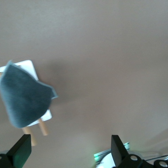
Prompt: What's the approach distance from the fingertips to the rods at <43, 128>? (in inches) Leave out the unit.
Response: 10.4

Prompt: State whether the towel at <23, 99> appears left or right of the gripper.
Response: left

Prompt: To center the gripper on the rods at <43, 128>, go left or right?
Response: left

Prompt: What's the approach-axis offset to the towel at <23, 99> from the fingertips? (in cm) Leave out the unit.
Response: 20.0

